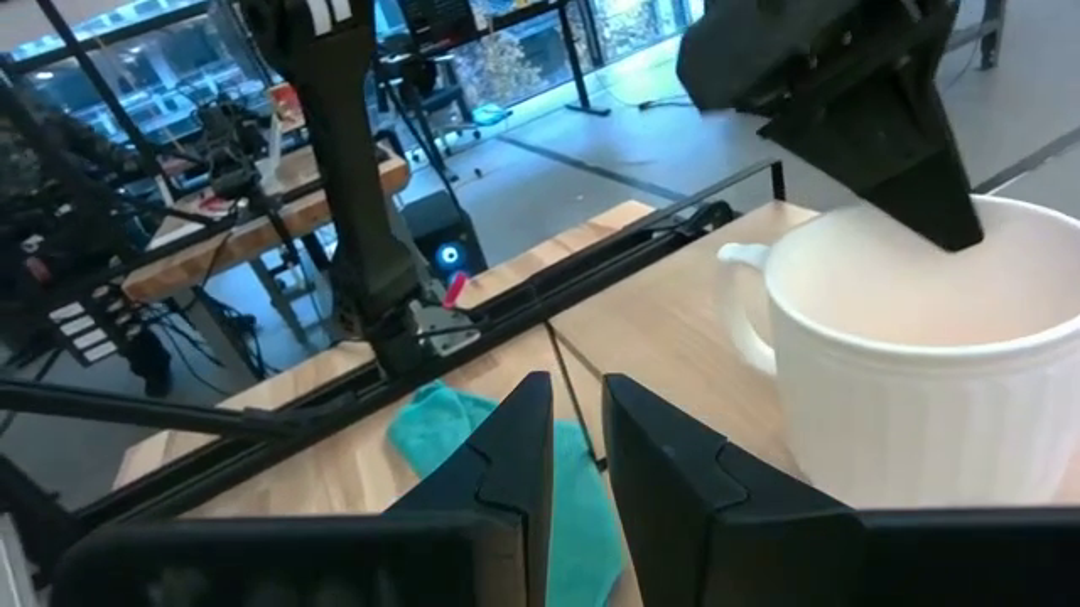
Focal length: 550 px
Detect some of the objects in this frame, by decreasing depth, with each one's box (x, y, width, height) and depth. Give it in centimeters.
1. black office chair: [376, 34, 105, 146], 397.0 cm
2. wooden table: [123, 147, 287, 241], 139.0 cm
3. teal cloth: [388, 381, 235, 226], 36.5 cm
4. white mug: [717, 196, 363, 312], 14.3 cm

